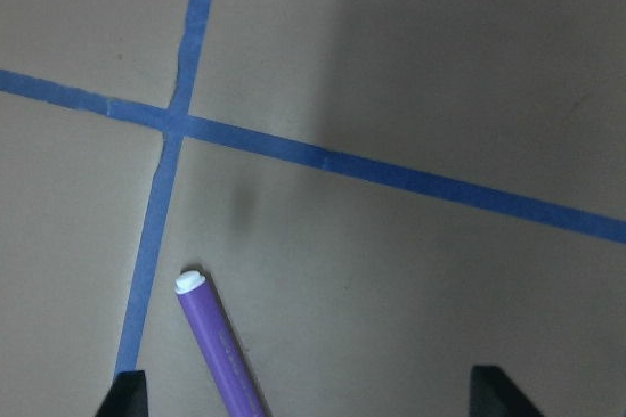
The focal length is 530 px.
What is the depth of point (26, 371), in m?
0.267
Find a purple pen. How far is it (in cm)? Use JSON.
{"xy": [196, 296], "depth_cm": 24.5}
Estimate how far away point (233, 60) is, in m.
0.238
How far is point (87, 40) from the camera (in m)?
0.241
